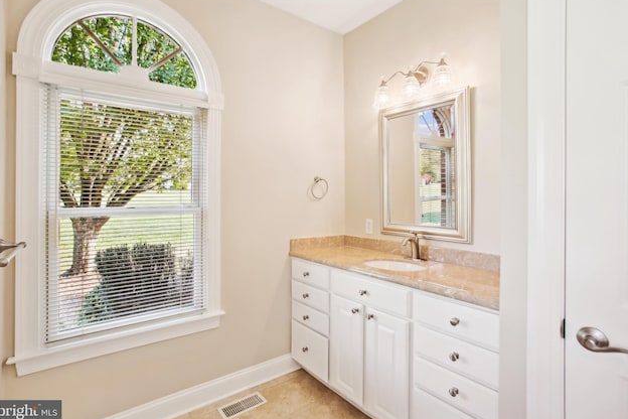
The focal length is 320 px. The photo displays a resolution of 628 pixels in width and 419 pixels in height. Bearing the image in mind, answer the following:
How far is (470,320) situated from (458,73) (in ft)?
4.68

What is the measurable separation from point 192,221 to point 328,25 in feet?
6.15

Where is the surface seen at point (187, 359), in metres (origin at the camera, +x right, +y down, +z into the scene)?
(-0.80, 0.94, 2.01)

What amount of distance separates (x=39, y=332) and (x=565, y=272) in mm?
2237

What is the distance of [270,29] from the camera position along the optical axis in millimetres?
2302

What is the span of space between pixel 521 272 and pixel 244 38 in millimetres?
2133

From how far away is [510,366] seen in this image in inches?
43.0

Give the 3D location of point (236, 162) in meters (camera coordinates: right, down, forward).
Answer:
(-0.53, -0.32, 2.16)

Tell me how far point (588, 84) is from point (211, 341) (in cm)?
225

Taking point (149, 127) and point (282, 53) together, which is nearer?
point (149, 127)

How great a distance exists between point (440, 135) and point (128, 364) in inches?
90.5

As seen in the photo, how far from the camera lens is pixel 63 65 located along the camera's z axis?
161 cm

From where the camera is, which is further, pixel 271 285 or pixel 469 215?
pixel 271 285

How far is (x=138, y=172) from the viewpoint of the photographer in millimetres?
1846

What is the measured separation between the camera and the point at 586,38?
3.01ft

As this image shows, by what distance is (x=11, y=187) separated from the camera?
149cm

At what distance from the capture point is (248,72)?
2.20 metres

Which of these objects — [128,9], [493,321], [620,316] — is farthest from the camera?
[128,9]

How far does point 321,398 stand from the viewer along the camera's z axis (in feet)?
6.84

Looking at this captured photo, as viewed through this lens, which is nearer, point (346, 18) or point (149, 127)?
point (149, 127)

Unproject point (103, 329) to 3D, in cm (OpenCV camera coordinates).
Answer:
(-115, 66, 174)

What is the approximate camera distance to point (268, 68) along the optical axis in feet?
7.53

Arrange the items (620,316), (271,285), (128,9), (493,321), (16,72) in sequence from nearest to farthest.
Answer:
(620,316)
(493,321)
(16,72)
(128,9)
(271,285)
